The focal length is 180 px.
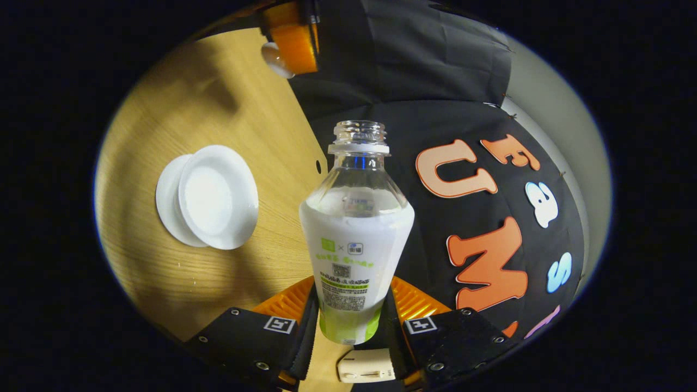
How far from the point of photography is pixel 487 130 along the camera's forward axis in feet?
2.269

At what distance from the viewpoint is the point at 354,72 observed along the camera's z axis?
26.42 inches

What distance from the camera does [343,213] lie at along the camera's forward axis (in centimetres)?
7.1

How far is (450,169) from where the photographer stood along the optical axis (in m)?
0.608

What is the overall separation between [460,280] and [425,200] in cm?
33.9

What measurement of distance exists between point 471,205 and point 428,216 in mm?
179

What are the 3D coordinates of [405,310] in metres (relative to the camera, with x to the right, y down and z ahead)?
(0.034, 0.076, 0.083)

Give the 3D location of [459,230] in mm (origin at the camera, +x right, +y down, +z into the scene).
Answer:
(364, 111, 492)

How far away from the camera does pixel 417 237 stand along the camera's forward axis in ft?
1.714

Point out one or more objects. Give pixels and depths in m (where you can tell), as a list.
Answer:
- teacup [217, 197]
- labelled bottle [353, 239]: 0.070 m

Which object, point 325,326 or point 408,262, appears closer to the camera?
point 325,326

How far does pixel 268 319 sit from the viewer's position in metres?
0.062

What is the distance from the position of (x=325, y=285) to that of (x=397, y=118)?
0.898 meters

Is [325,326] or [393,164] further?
[393,164]

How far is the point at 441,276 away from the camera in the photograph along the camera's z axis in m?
0.432

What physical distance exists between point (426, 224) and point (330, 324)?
1.652 ft

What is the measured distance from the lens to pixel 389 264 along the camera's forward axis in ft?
0.271

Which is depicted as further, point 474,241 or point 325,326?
point 474,241
